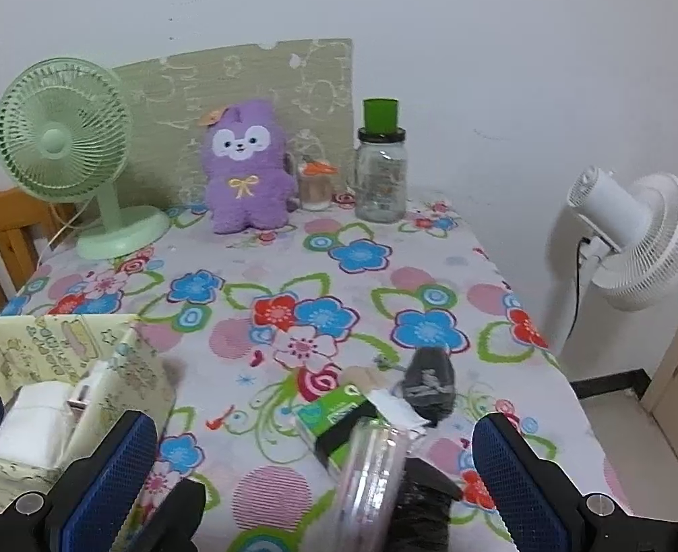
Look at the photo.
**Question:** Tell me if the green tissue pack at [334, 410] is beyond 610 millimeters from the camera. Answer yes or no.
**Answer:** No.

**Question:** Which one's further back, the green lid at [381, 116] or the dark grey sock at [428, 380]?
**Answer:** Farther: the green lid

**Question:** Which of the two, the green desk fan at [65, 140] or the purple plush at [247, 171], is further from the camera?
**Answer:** The purple plush is farther.

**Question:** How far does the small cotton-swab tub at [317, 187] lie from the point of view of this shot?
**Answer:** 675 millimeters, roughly.

